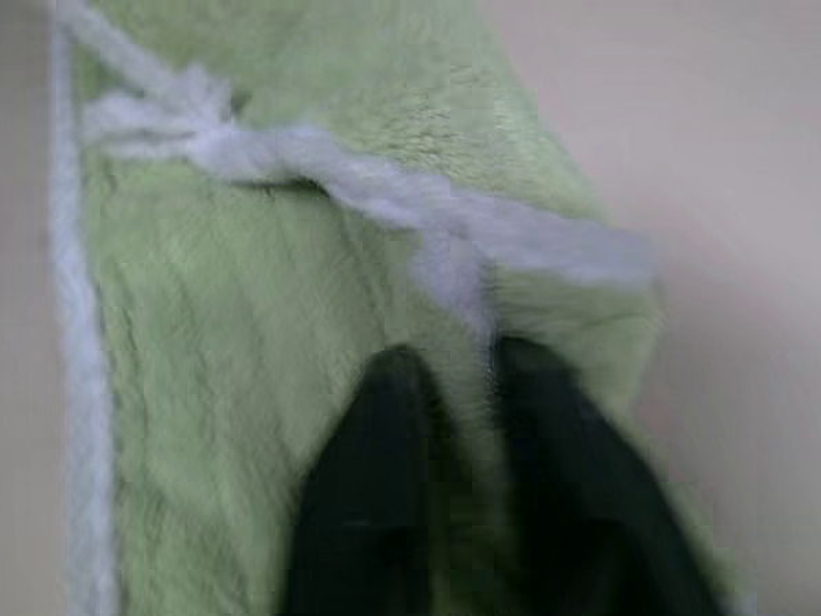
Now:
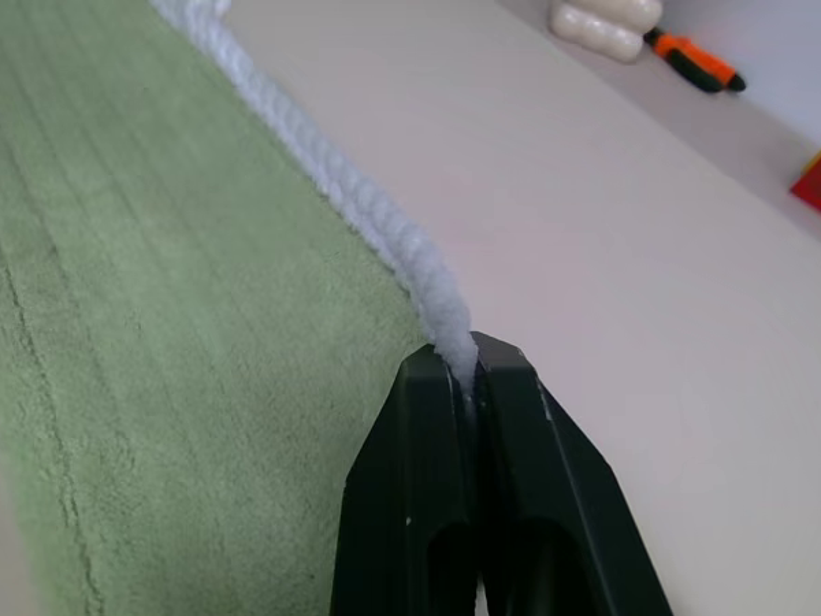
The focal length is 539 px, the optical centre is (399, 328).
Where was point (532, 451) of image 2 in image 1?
on the gripper
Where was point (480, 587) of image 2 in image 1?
on the gripper
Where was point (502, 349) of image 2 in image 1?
on the gripper
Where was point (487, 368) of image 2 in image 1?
on the gripper
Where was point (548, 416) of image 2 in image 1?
on the gripper
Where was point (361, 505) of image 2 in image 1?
on the gripper
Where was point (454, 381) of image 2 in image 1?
on the gripper
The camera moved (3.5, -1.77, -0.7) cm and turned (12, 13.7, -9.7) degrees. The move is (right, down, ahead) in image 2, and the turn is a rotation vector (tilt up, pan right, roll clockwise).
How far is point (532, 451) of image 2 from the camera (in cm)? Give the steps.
Match in image 1: it moves with the camera, so can't triangulate
Depth ≈ 6.3 cm
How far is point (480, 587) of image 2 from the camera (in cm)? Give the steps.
Match in image 1: it moves with the camera, so can't triangulate
Depth ≈ 6.9 cm
